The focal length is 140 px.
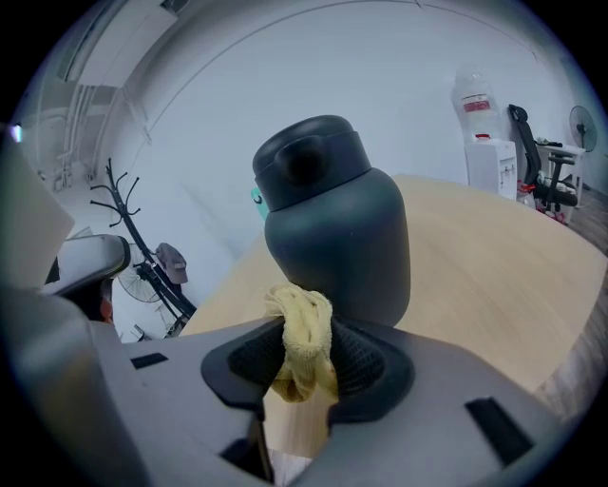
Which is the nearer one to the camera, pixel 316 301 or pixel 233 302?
pixel 316 301

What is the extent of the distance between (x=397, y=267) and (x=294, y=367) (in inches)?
4.20

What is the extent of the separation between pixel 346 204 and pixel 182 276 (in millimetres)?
1108

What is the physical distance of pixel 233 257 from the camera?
126.4cm

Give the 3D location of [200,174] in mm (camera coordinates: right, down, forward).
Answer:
(-839, -560, 936)

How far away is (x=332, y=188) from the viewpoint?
0.09 metres

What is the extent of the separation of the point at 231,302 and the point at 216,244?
105.7 centimetres

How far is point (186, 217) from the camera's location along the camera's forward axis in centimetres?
112.3

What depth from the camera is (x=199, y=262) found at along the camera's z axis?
4.461 feet

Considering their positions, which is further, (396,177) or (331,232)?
(396,177)

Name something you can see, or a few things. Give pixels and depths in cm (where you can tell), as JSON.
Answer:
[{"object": "yellow cloth", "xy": [304, 319], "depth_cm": 9.6}, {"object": "dark grey rounded kettle", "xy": [334, 224], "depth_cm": 8.3}, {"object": "pale wooden bench", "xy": [494, 258]}]

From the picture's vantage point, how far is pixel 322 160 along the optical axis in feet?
0.25

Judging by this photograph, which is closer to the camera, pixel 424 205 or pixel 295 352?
pixel 295 352

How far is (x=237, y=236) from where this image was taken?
1.16m

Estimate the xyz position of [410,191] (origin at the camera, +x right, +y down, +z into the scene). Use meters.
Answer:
(0.405, -0.207, 0.475)

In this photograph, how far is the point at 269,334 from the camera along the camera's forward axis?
0.08 meters

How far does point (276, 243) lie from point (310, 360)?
0.277ft

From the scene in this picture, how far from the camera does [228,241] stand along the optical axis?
1.19 metres
